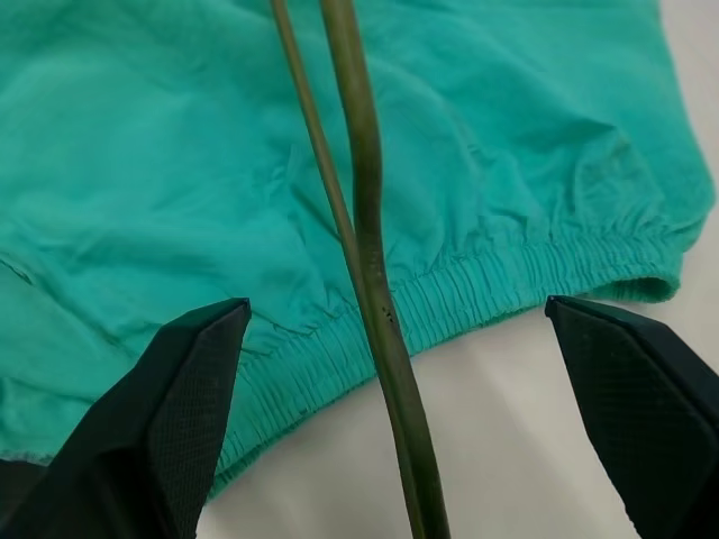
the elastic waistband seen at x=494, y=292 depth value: 14.5 centimeters
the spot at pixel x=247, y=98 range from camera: 16.4 centimeters
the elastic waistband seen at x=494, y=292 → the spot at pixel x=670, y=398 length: 8.1 centimeters
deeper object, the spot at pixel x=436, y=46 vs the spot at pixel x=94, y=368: the spot at pixel x=436, y=46
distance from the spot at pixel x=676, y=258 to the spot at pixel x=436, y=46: 12.0 centimeters
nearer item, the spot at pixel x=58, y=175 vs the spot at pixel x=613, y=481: the spot at pixel x=613, y=481
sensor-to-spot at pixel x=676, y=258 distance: 15.5 centimeters
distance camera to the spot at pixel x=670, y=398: 6.4 centimeters
